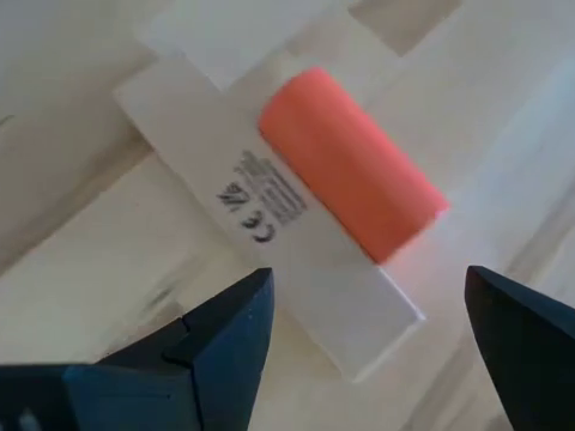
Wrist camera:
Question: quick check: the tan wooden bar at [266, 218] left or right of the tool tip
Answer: left

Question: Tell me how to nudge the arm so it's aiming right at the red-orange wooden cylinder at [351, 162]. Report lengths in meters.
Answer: 0.006 to the left and 0.029 up

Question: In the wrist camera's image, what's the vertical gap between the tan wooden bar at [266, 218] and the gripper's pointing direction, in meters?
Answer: 0.011 up

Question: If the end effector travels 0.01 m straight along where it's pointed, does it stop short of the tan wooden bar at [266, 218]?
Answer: yes

